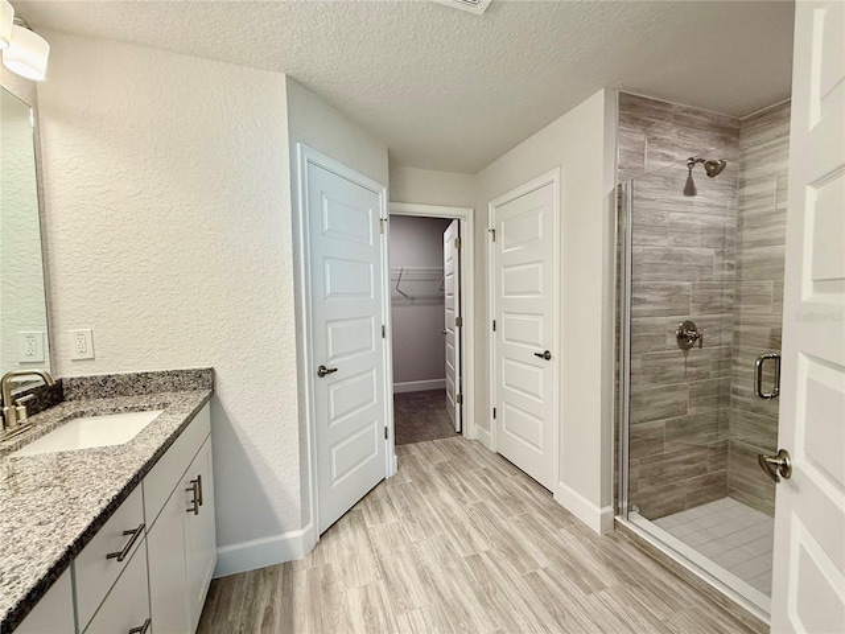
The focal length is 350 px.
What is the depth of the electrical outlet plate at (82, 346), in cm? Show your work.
Opposite edges: (82, 329), (82, 360)
Real size ≈ 13.4 cm
Size in the image = 360 − 329 = 31 px
Depth = focal length × real size ÷ size in the image = 350 × 13.4 ÷ 31 = 151.3 cm
